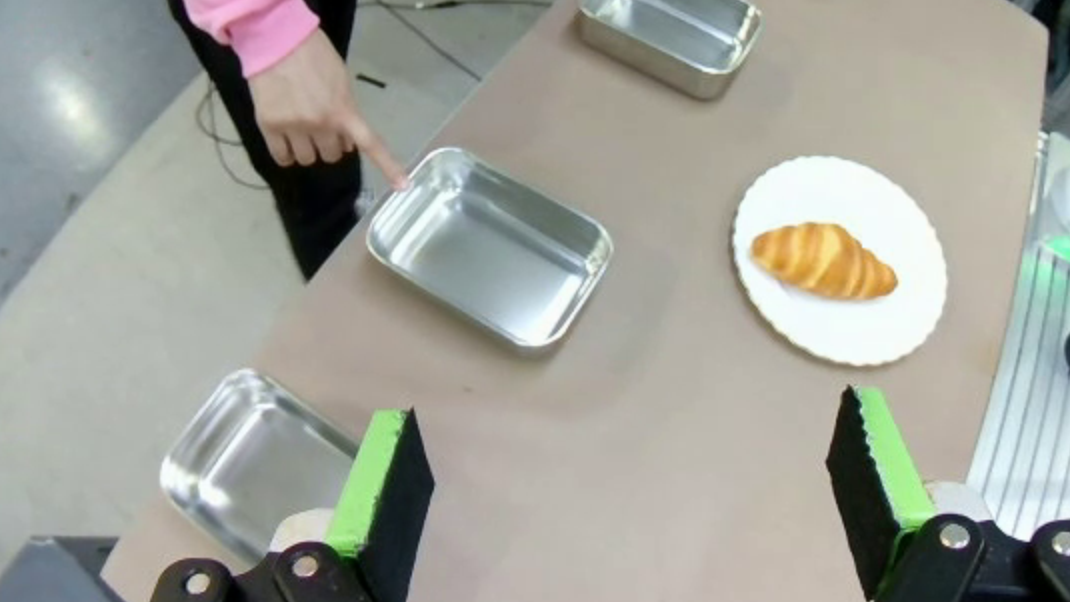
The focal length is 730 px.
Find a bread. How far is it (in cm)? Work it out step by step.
Position in the image: (825, 261)
Edge pixels: (820, 296), (827, 222)
Size in pixels = √((827 − 820)² + (296 − 222)²) = 74 px
True size ≈ 6.8 cm
Distance = focal length × true size ÷ size in pixels = 730 × 6.8 ÷ 74 = 67.1 cm
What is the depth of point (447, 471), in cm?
54.3
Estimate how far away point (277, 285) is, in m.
1.560
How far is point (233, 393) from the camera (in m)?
0.508
